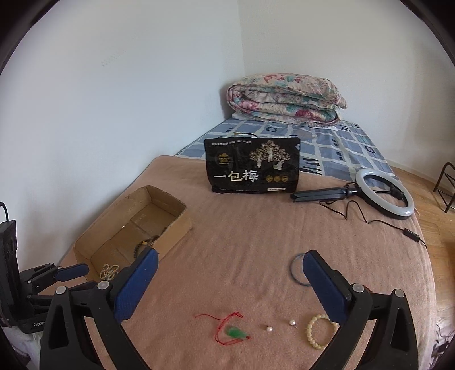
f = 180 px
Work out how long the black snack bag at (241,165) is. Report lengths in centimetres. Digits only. 23.0
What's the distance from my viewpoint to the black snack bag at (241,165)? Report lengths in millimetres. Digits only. 427
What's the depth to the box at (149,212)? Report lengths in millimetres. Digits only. 421
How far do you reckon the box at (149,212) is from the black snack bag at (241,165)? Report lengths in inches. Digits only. 10.4
